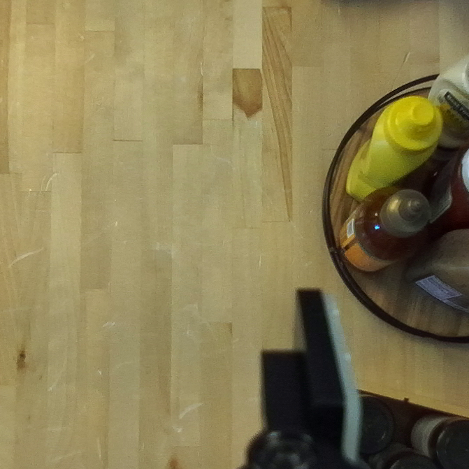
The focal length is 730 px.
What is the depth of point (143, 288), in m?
0.68
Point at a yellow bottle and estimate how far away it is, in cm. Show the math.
Location: (407, 129)
Edge pixels: (371, 136), (418, 165)
Span in the image = sqrt((418 - 371)^2 + (165 - 136)^2) = 55 px
Actual span: about 4.2 cm
Depth = focal length * actual span / span in the image = 730 * 4.2 / 55 = 55.7 cm
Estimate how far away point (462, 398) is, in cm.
67.6
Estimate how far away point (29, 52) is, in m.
0.70
